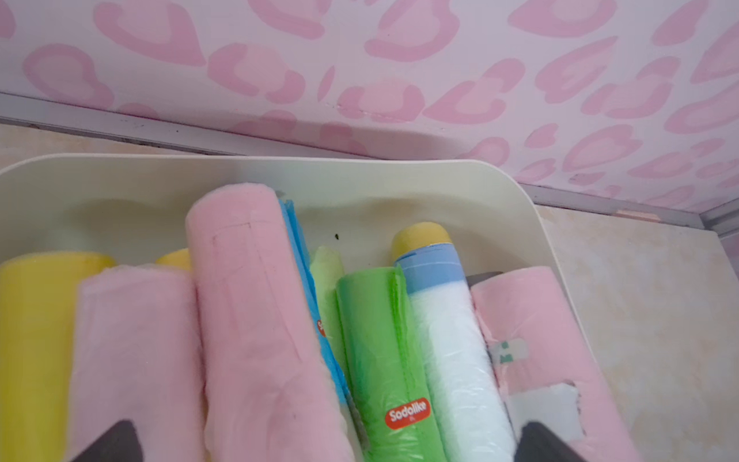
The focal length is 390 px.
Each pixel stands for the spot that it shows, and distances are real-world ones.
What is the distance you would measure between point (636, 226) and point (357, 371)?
0.433m

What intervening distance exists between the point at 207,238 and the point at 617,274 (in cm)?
44.0

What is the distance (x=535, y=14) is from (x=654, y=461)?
1.195 ft

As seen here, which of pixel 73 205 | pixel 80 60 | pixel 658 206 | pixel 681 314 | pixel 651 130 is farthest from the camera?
pixel 658 206

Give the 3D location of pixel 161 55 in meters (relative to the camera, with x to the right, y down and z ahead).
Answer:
(-0.149, -0.117, 0.258)

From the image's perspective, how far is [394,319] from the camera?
0.218 m

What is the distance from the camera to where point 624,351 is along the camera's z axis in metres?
0.406

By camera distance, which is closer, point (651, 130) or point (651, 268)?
point (651, 130)

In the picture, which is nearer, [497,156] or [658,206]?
[497,156]

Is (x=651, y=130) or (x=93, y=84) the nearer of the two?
(x=93, y=84)

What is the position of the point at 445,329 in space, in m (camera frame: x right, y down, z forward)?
(0.042, 0.053, 0.233)

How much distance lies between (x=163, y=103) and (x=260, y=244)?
8.05 inches

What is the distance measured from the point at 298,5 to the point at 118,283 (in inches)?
7.63

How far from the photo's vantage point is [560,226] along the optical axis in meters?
0.439

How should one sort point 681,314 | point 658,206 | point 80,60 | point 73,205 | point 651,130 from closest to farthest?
point 73,205 < point 80,60 < point 651,130 < point 681,314 < point 658,206

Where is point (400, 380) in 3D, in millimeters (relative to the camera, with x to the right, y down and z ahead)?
(14, 73, 207)

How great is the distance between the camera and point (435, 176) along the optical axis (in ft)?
0.990

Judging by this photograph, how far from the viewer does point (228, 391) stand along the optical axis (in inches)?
5.39

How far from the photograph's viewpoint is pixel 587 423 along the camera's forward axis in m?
0.203

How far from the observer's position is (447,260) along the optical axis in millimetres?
247

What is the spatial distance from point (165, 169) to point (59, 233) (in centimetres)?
8.1

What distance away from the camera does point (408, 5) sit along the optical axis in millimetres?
254

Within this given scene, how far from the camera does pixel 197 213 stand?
166 mm
